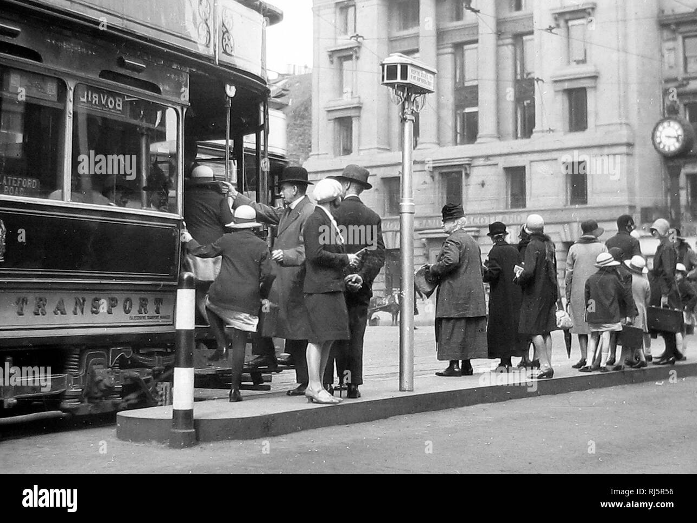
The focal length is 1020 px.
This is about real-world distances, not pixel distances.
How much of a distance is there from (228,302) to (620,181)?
34629 mm

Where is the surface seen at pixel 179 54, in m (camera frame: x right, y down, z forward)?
(-1.55, -1.90, 9.34)

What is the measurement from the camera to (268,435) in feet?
24.7

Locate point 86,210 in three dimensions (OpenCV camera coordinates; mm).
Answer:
(-2120, -412, 8225)

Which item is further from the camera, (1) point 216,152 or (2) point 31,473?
(1) point 216,152

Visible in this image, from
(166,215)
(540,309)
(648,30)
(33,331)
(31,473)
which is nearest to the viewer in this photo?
(31,473)

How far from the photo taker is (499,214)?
44035 millimetres

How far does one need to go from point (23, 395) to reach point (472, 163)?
128ft

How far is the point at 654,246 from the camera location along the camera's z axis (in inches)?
1457

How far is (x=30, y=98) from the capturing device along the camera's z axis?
25.5 feet

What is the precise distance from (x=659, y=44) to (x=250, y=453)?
131 feet

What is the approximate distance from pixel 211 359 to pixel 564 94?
36.4 m

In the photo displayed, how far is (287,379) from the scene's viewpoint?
1293 cm

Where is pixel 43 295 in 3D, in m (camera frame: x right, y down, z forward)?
(-2.34, 0.26, 7.80)

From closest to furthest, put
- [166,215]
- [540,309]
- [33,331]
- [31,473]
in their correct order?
[31,473], [33,331], [166,215], [540,309]

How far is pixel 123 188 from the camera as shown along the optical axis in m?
8.78

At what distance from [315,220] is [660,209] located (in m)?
35.9

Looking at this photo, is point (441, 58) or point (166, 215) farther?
point (441, 58)

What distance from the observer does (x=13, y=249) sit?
24.7ft

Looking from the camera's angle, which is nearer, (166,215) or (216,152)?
(166,215)

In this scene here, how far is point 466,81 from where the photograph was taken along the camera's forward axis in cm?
4772

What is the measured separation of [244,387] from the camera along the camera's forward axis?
10.1 m

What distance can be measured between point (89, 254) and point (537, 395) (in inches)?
197
